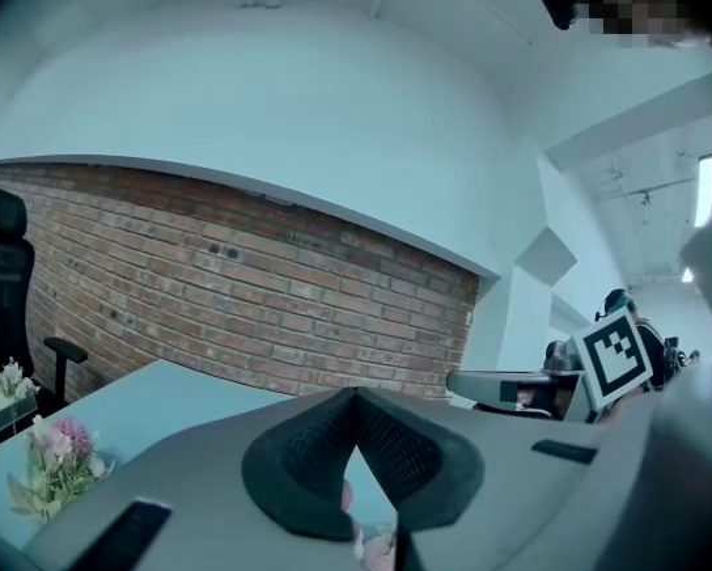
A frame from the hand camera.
greater camera distance (the spot at 246,187, the spot at 479,219)	the spot at 479,219
the spot at 389,110 distance from the spot at 251,368	112.7 cm
sensor-to-spot at 389,110 distance	65.9 cm
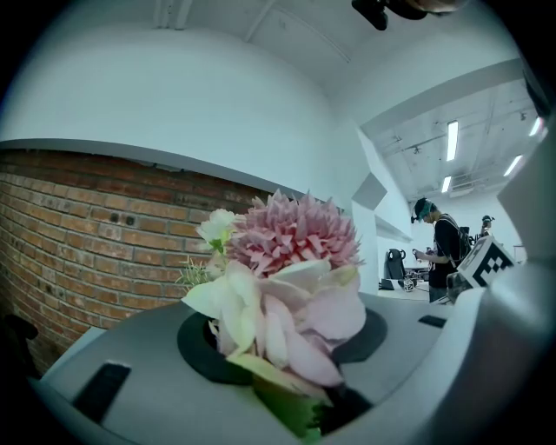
greater camera distance (the spot at 355,188, the spot at 233,138)	the spot at 355,188
the spot at 251,126 distance from the spot at 283,161	21.8 cm
sensor-to-spot at 356,156 distance	75.7 cm
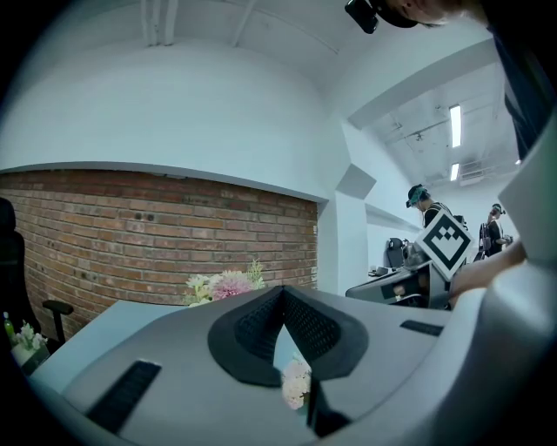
greater camera distance (the spot at 184,170, the spot at 256,105)	the spot at 256,105
the spot at 184,170 distance from the spot at 213,240	37.6 cm
sensor-to-spot at 213,240 distance	64.0 cm
